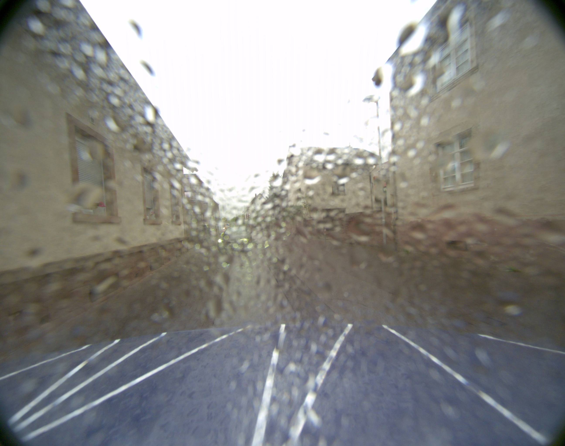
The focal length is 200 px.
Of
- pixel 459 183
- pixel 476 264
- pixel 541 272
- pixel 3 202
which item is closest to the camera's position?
pixel 3 202

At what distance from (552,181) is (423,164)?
2.94 m

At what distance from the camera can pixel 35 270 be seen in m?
3.02

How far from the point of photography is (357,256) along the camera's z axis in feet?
26.4

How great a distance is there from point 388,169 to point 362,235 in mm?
3374

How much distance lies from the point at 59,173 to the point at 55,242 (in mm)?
1228

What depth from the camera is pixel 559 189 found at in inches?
144

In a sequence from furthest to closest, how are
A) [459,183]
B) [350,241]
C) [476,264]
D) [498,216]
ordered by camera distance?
[350,241] → [459,183] → [476,264] → [498,216]

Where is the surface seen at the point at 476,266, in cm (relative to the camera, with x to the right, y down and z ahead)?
(491, 104, 504)

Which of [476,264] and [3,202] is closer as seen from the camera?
[3,202]

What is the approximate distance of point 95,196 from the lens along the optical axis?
4.62 meters

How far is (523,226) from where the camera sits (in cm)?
411

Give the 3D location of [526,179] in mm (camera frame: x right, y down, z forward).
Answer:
(5020, -949, 4101)

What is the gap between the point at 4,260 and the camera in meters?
2.64

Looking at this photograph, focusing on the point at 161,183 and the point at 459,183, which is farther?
the point at 161,183

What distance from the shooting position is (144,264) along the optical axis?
20.8 feet

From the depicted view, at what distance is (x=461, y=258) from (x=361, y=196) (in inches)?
576

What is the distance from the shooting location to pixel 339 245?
11.7 meters

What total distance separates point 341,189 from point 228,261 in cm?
1405

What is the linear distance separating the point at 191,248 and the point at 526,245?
16.6 meters

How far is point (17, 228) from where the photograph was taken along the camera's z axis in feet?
9.27

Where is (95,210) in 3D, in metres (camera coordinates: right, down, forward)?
(-4.17, -0.32, 4.39)

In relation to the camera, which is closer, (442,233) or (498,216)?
(498,216)
